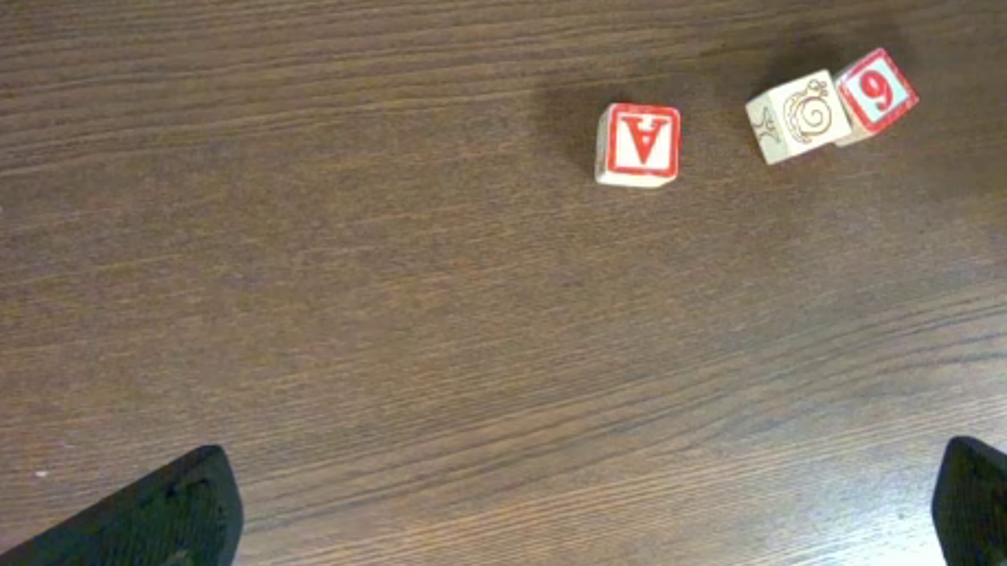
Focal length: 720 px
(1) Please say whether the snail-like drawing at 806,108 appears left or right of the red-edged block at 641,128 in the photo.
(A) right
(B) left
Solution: (A)
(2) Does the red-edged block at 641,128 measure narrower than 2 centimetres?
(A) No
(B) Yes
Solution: (A)
